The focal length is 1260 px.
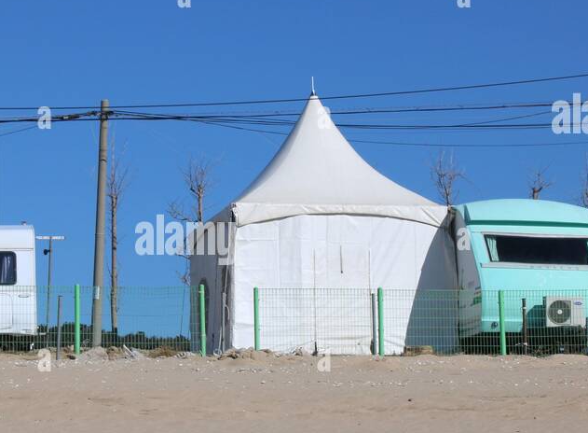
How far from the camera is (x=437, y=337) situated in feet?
73.9

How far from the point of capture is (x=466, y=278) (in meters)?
22.5

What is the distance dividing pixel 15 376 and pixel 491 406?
244 inches

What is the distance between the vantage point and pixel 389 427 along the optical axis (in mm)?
14188

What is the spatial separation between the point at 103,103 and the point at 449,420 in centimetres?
1533

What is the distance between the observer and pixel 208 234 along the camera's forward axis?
23.5 meters

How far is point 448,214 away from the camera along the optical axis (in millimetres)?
23569

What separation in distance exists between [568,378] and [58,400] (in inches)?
281

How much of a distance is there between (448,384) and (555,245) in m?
6.31

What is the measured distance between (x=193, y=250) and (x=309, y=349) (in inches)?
161

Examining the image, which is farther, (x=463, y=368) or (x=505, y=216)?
(x=505, y=216)

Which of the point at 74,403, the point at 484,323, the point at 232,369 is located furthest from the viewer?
the point at 484,323

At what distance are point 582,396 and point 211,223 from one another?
9261mm

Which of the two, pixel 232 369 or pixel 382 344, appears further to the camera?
pixel 382 344

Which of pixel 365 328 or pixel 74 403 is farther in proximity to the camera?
pixel 365 328

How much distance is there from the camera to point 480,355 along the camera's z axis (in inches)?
824

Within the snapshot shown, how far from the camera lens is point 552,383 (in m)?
17.1

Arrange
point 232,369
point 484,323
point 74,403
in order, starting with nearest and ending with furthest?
point 74,403, point 232,369, point 484,323

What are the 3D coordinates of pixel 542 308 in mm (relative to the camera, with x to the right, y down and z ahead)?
(4166, 1552, 21542)

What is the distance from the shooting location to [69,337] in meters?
21.3

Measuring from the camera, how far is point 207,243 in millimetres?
23564

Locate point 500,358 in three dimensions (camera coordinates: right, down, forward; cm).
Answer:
(327, 226, 2025)

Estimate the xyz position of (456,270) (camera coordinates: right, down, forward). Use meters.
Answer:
(2.96, 0.99, 23.42)
